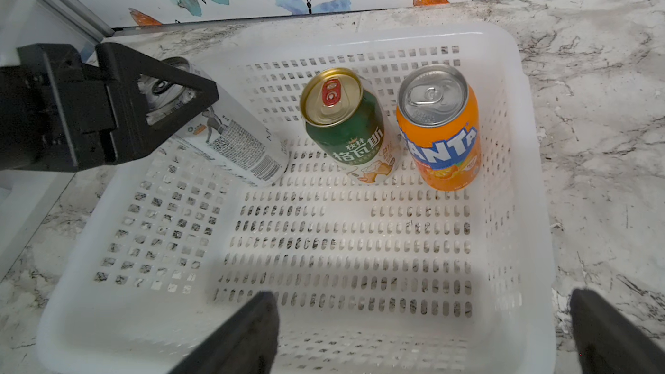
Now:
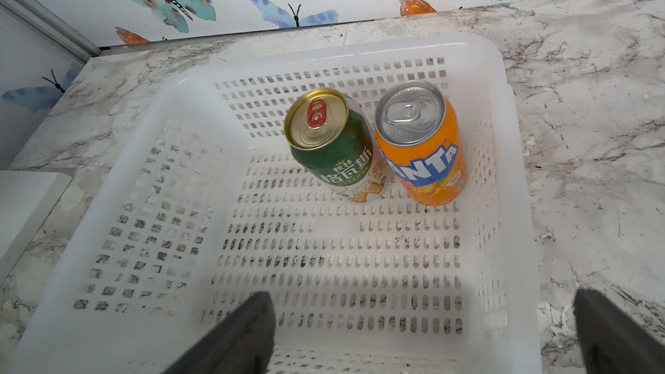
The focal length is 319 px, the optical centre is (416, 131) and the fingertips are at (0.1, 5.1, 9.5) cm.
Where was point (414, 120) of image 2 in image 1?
[437, 102]
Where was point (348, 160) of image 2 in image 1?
[360, 139]
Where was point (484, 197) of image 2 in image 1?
[496, 185]
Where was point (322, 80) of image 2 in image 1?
[336, 66]
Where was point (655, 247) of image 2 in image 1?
[662, 239]
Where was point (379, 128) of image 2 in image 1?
[402, 109]
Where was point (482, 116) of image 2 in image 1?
[496, 105]
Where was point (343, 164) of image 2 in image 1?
[355, 142]
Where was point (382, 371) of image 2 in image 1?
[394, 349]
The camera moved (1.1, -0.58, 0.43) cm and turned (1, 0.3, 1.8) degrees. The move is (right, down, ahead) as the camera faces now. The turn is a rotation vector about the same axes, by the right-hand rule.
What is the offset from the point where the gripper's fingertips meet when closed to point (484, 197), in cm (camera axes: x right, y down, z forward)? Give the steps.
In image 1: (496, 185)
Lens distortion: small
Corrected for the turn = (496, 185) rotated by (-1, -0.3, -1.8) degrees = (496, 188)
Disparity in x = 496 - 484 = 12 px
Pixels from centre = 496 - 416 = 80 px
Depth = (focal length * move right - pixels from centre * move ahead) / disparity = (319 * 1.1 - 80 * 0.43) / 12 = (350.9 - 34.4) / 12 = 316.5 / 12 = 26.4 cm
Right of the camera: about 5.7 cm
Down from the camera: about 5.1 cm
From the fingertips = (right, down, depth) - fingertips = (5.7, 5.1, 26.4) - (0.1, 5.1, 9.5) = (5.6, 0.0, 16.9) cm
Between the fingers? no
